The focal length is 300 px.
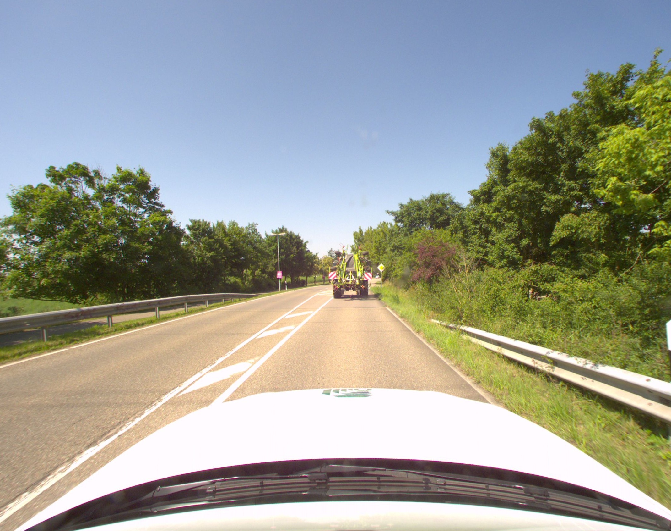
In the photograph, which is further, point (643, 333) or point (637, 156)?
point (643, 333)

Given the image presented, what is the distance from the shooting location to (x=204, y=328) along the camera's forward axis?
916 cm

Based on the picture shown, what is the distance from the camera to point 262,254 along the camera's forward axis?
43.1 m

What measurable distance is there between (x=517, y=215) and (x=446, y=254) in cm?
467

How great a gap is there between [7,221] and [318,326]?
18072 mm

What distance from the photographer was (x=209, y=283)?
28.5m

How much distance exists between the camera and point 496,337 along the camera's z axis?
16.1 feet

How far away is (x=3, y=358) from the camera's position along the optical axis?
5900 mm

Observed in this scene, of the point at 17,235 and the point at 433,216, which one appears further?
the point at 433,216

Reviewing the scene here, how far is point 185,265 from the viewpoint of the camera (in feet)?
83.1

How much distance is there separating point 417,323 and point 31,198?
2031cm

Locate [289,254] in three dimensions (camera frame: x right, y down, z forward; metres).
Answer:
(-7.94, -1.82, 53.91)

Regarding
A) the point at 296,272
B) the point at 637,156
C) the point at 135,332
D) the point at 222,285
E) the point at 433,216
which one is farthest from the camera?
the point at 296,272

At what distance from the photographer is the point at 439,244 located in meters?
17.2

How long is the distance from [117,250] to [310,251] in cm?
4694

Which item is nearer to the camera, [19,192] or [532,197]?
[532,197]

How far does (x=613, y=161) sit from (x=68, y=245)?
20.5 m

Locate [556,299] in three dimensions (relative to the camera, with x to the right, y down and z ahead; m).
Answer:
(4.87, 0.73, 6.55)

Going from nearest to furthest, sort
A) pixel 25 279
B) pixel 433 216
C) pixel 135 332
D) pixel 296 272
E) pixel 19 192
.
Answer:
pixel 135 332
pixel 25 279
pixel 19 192
pixel 433 216
pixel 296 272

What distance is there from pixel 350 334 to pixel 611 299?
5345 mm

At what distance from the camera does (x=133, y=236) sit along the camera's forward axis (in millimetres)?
22398

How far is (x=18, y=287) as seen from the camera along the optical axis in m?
15.5

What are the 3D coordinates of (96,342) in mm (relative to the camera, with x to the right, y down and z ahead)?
(-5797, 1859, 7512)
